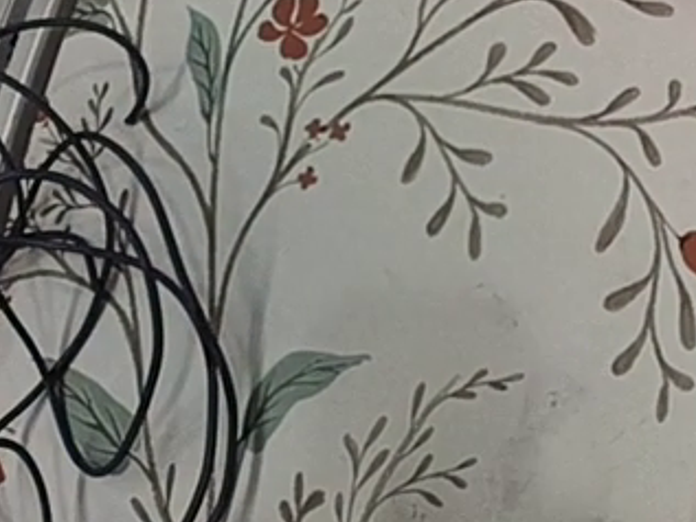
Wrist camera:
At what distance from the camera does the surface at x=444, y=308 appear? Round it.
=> Approximately 13cm
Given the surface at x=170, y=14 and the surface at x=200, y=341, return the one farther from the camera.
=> The surface at x=170, y=14
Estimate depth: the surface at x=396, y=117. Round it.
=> Approximately 14cm
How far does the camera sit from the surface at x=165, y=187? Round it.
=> Approximately 16cm
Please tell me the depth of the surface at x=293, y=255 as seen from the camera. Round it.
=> Approximately 14cm
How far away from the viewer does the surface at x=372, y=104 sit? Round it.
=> Approximately 14cm
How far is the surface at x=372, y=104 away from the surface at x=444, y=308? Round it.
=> Approximately 4cm
